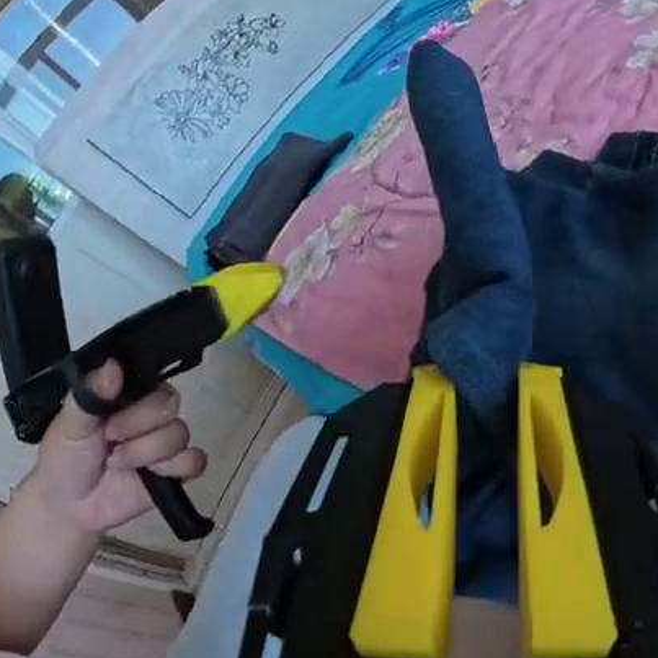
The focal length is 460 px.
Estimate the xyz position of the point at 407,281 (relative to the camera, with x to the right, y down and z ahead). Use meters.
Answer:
(0.086, -0.053, 0.507)

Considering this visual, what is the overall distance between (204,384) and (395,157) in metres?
1.160

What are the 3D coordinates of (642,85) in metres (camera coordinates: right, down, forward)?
(0.330, -0.293, 0.395)

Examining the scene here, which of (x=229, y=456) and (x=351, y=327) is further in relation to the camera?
(x=229, y=456)

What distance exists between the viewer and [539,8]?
668 mm

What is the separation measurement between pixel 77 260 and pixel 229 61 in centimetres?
70.8

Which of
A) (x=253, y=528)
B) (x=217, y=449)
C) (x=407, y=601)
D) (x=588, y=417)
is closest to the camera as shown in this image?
(x=407, y=601)

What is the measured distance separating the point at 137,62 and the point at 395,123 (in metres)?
0.855

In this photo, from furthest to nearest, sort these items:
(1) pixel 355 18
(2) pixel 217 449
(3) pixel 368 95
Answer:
1. (2) pixel 217 449
2. (1) pixel 355 18
3. (3) pixel 368 95

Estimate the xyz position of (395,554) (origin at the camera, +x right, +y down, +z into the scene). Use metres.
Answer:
(0.009, 0.037, 0.069)

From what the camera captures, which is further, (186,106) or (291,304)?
(186,106)

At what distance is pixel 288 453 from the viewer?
537 millimetres

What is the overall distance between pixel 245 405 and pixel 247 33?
1214 millimetres

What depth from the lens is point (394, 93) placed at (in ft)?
3.022

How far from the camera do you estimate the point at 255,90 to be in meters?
1.287

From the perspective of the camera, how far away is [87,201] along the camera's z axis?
1281 millimetres

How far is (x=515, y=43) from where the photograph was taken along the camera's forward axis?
2.118 feet

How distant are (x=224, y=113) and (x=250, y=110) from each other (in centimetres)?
7.6

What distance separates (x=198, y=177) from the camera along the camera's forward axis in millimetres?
1299

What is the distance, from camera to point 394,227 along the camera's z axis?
577mm

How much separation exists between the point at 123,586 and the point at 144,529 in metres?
0.239

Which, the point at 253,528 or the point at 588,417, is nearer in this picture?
the point at 588,417

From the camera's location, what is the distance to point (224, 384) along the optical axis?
1644mm
